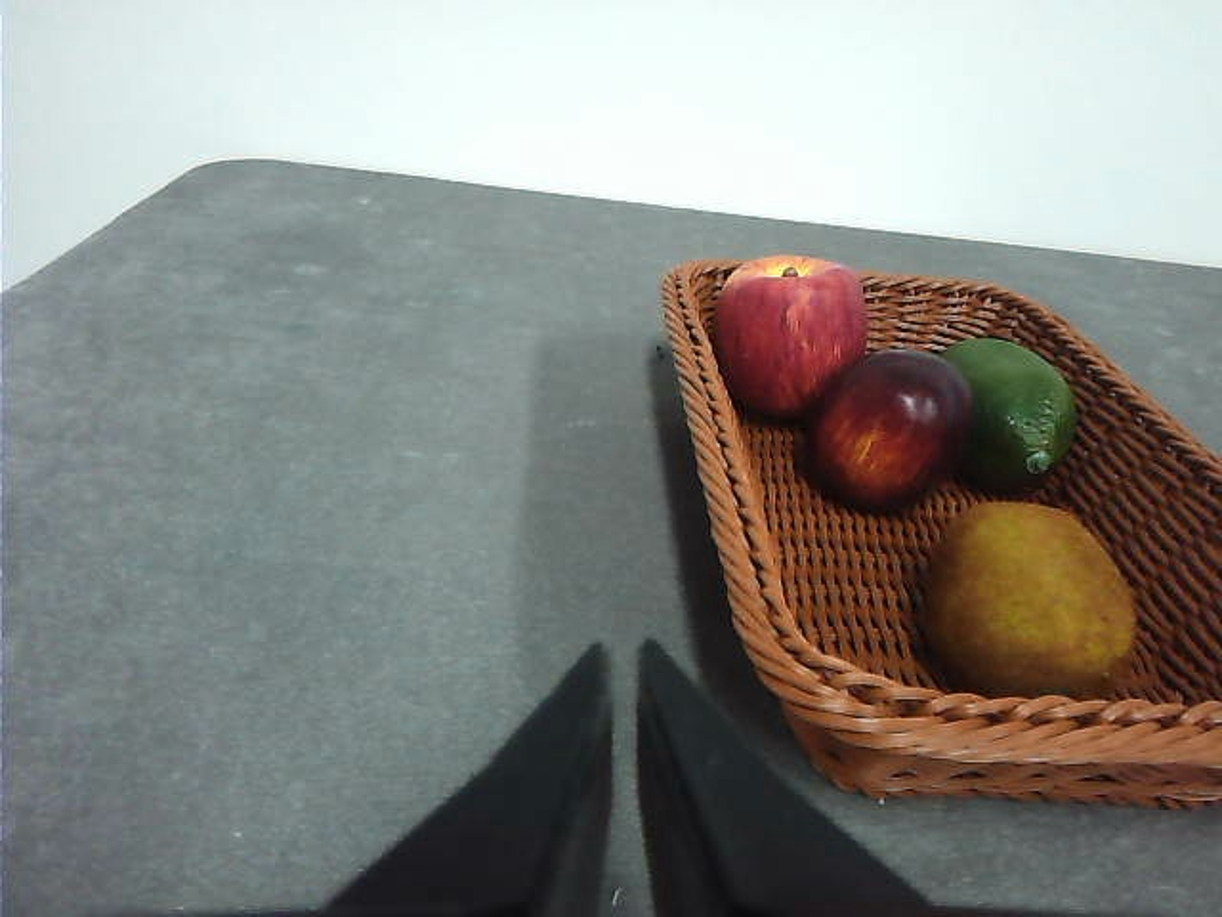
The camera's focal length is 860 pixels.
Q1. Which direction, left or right as seen in the image, should the red apple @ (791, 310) be nudged to get it farther from the green fruit @ (1024, 415)?
A1. Left.

Q2. In a photo editor, should I drag the red apple left or right to bring it horizontally closer to the green fruit @ (1024, 415)?
A2. Right.

Q3. Which side edge of the image is the wicker basket @ (825, 574) close to, left or right?
A3. Right.

Q4. To centre the wicker basket @ (825, 574) in the photo, should the wicker basket @ (825, 574) be slid left or right, as seen from the camera?
A4. Left.

